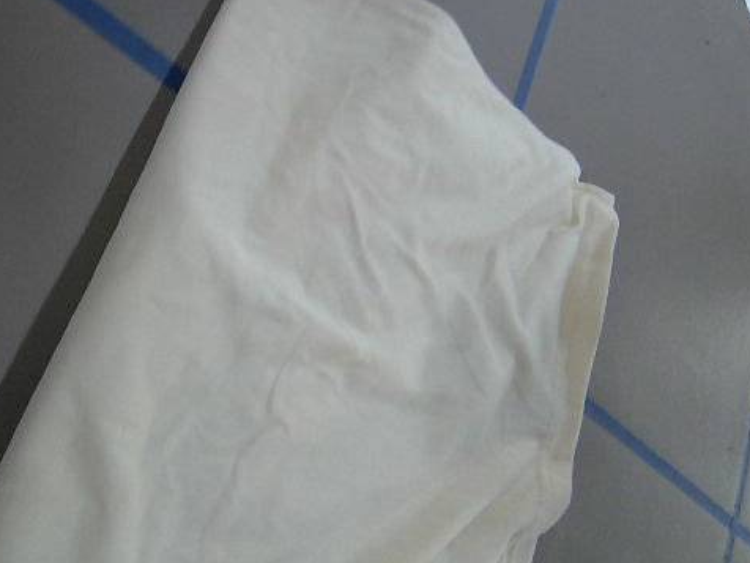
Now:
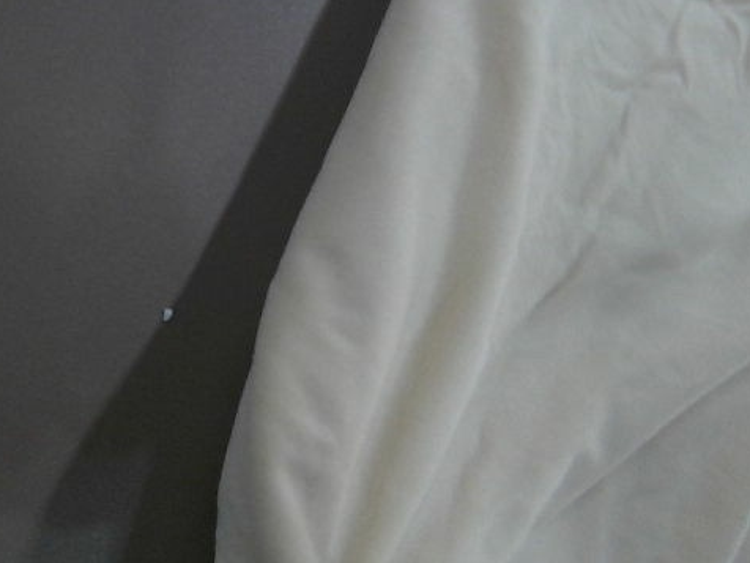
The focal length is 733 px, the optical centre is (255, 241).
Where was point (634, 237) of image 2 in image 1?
[255, 555]
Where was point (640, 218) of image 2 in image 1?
[259, 540]
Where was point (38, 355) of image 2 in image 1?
out of view
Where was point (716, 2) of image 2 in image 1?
[312, 359]
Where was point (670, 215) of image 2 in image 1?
[287, 527]
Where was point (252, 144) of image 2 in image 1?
out of view
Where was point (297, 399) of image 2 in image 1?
out of view
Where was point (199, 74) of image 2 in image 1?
out of view
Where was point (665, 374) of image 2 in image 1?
out of view
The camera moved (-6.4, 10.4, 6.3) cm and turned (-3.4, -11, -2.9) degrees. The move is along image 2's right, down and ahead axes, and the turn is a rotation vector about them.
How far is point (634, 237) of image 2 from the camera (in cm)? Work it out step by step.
Same point in image 1: (255, 555)
Lens distortion: small
With the camera's turn undone = (255, 555) rotated by (3.4, 11, 2.9) degrees = (381, 512)
Parallax in y = 512 - 237 = 275 px
Pixels from centre = 512 - 241 = 271 px
Depth = (focal length * move down - pixels from centre * move ahead) / parallax = (733 * 10.4 - 271 * 6.3) / 275 = (7623.2 - 1707.3) / 275 = 5915.9 / 275 = 21.5 cm
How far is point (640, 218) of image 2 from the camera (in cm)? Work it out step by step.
Same point in image 1: (259, 540)
Lens distortion: small
With the camera's turn undone = (259, 540) rotated by (3.4, 11, 2.9) degrees = (386, 498)
Parallax in y = 498 - 218 = 280 px
Pixels from centre = 498 - 241 = 257 px
Depth = (focal length * move down - pixels from centre * move ahead) / parallax = (733 * 10.4 - 257 * 6.3) / 280 = (7623.2 - 1619.1) / 280 = 6004.1 / 280 = 21.4 cm
